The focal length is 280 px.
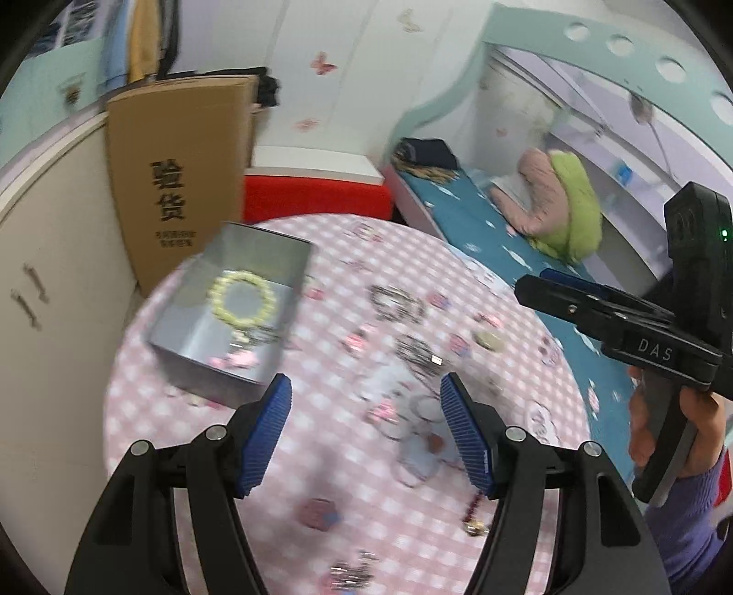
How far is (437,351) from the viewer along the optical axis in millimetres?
300

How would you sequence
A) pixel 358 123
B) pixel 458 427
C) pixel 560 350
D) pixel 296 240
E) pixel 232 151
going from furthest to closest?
pixel 358 123 → pixel 232 151 → pixel 560 350 → pixel 296 240 → pixel 458 427

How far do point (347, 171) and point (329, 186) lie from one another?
129mm

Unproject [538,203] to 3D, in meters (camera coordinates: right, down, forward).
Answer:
(0.914, -0.556, 1.258)

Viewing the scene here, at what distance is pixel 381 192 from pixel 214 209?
0.822m

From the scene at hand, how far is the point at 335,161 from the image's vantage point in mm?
1309

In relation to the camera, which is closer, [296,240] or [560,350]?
[296,240]

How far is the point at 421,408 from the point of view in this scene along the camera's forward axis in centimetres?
25.0

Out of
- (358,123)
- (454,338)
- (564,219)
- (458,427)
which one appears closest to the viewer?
(458,427)

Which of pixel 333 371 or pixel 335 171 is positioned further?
pixel 335 171

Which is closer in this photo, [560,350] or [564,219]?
[560,350]

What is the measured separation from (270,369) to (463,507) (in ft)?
0.692

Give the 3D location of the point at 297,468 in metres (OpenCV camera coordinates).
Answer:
(-0.054, 0.123, 0.185)

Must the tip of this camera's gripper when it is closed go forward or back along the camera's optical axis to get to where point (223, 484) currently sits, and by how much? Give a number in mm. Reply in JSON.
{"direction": "back", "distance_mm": 76}

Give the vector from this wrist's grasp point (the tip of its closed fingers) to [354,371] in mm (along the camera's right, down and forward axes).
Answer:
(-12, 24, 126)

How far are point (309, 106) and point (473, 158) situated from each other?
1126 millimetres

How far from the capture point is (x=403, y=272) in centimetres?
36.9

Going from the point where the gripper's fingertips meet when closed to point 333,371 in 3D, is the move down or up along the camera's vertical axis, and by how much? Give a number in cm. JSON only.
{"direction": "down", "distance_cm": 2.3}

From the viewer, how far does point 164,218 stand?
2.369 feet

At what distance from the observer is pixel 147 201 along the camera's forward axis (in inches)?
25.60

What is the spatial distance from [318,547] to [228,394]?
0.132 m

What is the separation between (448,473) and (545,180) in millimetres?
1579

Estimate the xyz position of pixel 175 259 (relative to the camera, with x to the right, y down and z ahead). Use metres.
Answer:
(-0.712, -0.176, 0.858)

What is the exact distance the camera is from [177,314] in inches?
7.34

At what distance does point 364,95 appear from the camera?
3.913ft

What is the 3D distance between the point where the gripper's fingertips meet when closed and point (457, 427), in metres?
0.050

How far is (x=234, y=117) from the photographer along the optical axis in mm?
571
